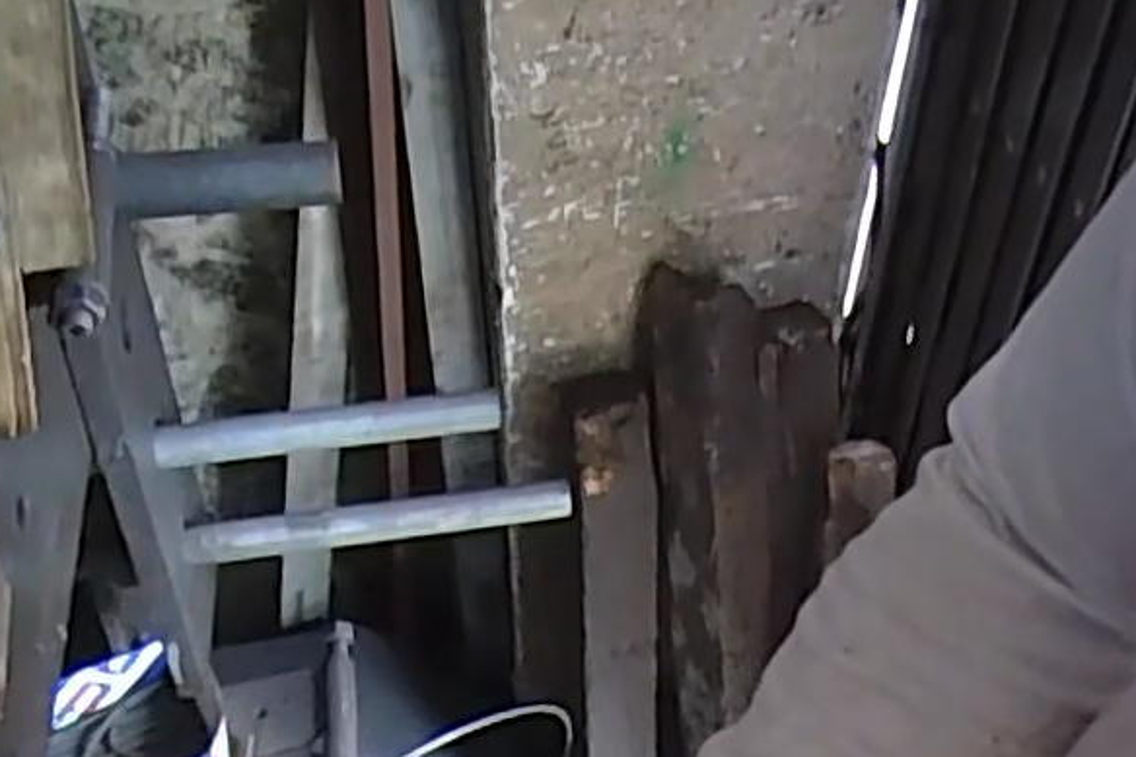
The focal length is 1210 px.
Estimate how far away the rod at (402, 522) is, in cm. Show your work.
Opposite edges: (185, 547), (570, 500)
Actual size: about 26.4 cm
Size in the image = sqrt((570 - 185)^2 + (547 - 500)^2) = 388 px
Depth = focal length * actual size / size in the image = 1210 * 26.4 / 388 = 82.3 cm
